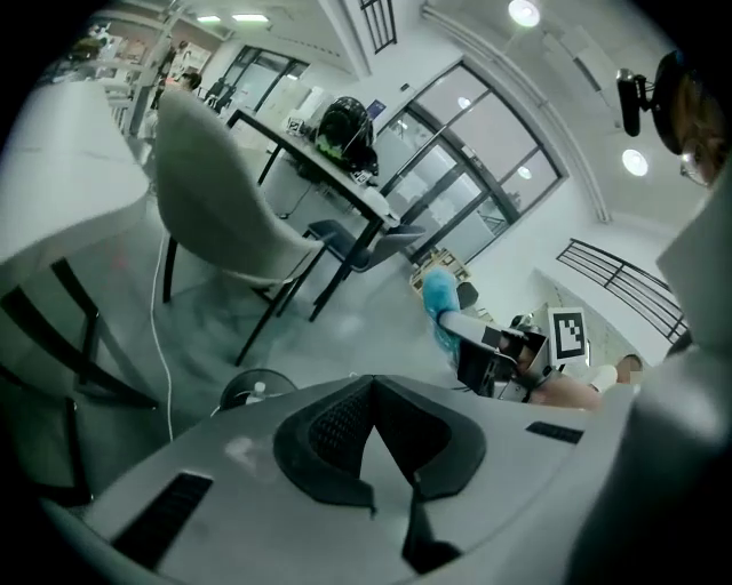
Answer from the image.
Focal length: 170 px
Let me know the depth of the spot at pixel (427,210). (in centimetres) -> 349.4
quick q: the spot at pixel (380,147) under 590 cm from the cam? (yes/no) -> Yes
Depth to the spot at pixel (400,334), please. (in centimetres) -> 166.3
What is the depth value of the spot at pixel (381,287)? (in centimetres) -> 205.0
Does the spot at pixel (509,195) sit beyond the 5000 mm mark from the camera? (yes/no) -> No
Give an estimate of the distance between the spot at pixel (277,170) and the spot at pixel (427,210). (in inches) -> 118.6
